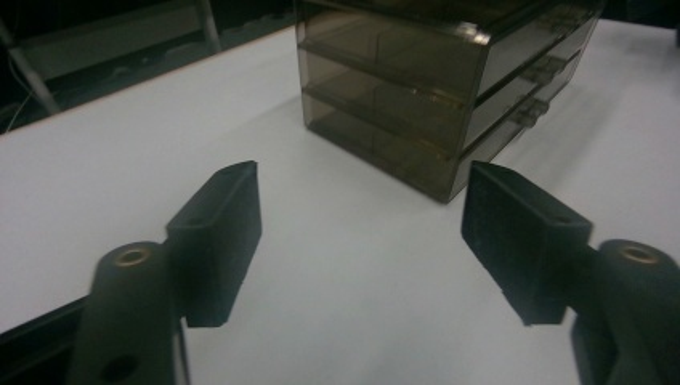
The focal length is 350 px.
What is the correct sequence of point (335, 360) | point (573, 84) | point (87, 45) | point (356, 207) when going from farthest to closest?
1. point (87, 45)
2. point (573, 84)
3. point (356, 207)
4. point (335, 360)

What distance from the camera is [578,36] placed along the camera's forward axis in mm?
282

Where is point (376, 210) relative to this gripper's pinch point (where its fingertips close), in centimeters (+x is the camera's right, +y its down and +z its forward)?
(1.3, 1.0, 11.1)

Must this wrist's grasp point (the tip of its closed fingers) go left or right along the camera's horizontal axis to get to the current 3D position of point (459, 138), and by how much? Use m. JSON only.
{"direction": "right", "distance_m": 0.056}

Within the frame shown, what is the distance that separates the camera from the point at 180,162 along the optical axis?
0.851ft

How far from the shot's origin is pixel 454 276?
187 mm

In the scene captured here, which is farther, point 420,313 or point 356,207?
point 356,207

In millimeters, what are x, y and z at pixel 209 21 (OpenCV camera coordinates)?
(-623, -815, 1646)

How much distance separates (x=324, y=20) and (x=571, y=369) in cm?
22.6

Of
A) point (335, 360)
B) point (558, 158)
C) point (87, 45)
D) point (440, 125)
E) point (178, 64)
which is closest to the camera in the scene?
point (335, 360)

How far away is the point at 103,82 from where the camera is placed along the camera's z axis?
1739 millimetres

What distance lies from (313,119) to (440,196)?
11.4cm

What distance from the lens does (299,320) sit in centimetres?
16.9

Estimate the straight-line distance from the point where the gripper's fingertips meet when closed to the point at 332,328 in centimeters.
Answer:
8.4

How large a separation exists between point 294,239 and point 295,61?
0.865 ft

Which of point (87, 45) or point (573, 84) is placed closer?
point (573, 84)

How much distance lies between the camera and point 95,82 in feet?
5.610

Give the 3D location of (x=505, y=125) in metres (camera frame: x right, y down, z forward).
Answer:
(0.117, -0.047, 0.246)

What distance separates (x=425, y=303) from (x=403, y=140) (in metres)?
0.100

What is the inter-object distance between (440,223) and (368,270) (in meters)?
0.057

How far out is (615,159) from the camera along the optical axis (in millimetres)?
263

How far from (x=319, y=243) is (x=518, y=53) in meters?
0.158

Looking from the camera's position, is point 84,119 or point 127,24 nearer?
point 84,119

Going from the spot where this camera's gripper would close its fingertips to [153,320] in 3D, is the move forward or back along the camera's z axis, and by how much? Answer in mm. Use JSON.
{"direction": "back", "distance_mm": 56}

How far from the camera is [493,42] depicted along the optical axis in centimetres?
16.5

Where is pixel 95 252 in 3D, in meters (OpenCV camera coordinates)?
(-0.141, 0.034, 0.198)

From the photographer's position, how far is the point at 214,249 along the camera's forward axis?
73 millimetres
